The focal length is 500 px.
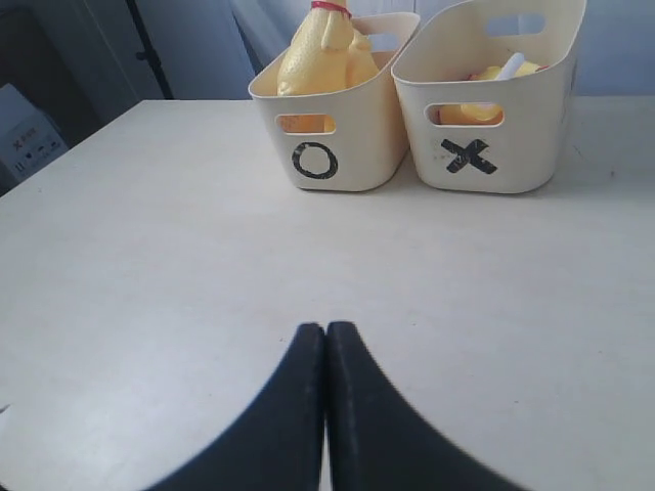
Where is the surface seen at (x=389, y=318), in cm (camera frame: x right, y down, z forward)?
(5.9, 8.6, 46.6)

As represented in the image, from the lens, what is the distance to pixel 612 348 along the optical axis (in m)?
0.388

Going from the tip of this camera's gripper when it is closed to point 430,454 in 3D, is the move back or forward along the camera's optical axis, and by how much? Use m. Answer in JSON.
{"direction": "back", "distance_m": 0.054}

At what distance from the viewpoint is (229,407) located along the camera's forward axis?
0.437m

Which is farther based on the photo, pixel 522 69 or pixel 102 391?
pixel 522 69

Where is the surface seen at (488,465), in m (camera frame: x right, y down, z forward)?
(0.110, 0.163, 0.345)

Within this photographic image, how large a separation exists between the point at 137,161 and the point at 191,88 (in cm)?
79.8

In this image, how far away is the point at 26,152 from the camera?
1612mm

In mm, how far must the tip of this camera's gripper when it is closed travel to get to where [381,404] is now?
41

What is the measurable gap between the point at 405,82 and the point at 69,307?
0.469m

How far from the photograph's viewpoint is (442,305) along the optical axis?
1.518 feet

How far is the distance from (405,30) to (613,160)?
327 millimetres

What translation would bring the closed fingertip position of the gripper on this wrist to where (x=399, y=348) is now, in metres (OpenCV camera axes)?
(0.065, 0.075, 0.318)

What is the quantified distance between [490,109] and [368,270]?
8.18 inches

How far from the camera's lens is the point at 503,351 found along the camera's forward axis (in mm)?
409

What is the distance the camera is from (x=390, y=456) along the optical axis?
65 mm

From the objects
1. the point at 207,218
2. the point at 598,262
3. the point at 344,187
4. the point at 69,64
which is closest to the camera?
the point at 598,262

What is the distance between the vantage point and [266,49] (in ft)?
4.265

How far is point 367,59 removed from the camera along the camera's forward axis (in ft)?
2.141

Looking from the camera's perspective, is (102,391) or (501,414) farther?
(102,391)

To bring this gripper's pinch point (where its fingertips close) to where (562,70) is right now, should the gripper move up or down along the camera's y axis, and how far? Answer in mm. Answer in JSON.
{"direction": "up", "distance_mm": 176}

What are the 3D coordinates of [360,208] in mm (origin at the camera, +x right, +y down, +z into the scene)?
(43, -21, 612)

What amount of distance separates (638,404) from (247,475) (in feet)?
1.239

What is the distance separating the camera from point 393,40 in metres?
0.746

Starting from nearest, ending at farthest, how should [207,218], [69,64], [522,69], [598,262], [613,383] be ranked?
[613,383] < [598,262] < [522,69] < [207,218] < [69,64]

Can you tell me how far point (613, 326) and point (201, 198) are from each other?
0.537 m

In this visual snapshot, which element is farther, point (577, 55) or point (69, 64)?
point (69, 64)
